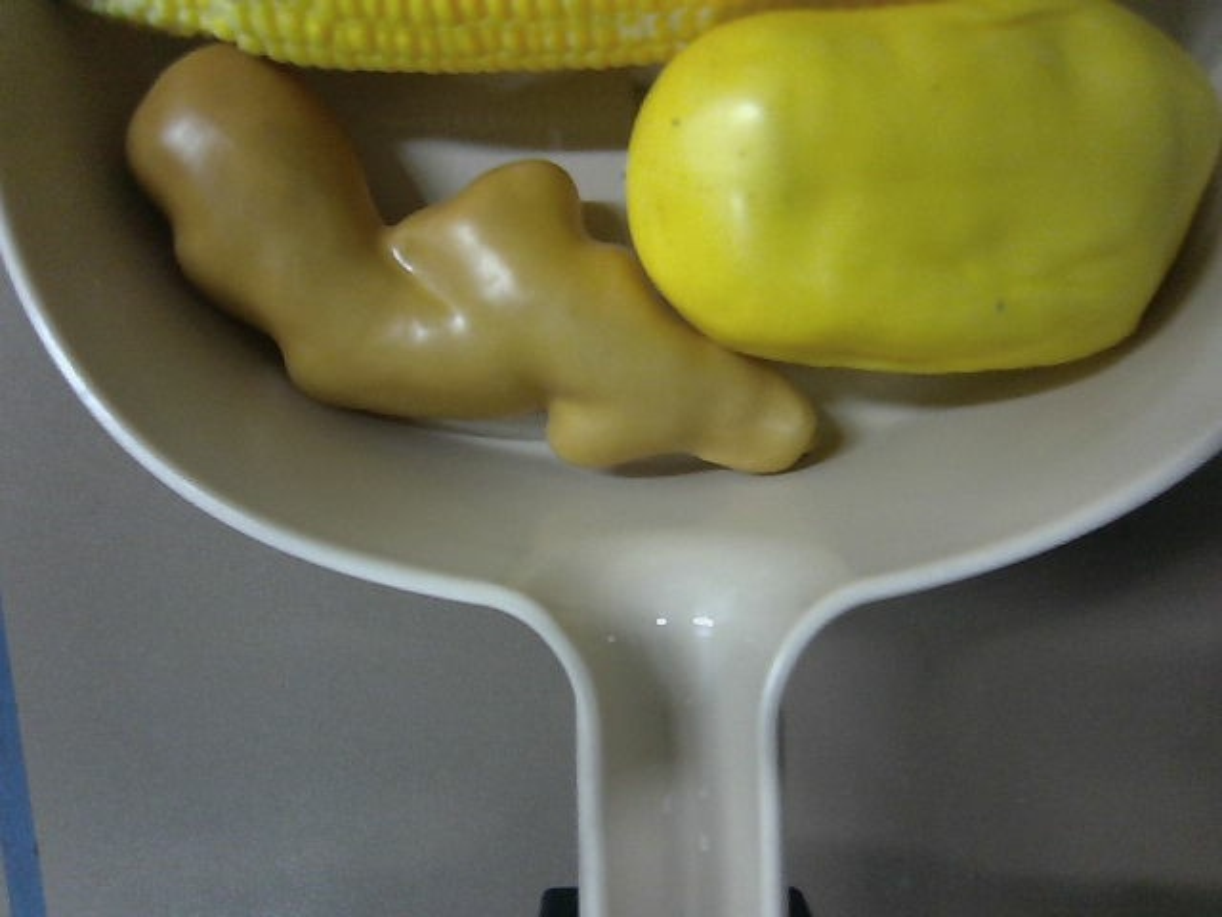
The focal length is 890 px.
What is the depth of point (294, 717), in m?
0.212
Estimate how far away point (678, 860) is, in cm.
14.0
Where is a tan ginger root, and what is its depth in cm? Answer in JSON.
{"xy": [459, 325], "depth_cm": 16.1}
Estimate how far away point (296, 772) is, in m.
0.214
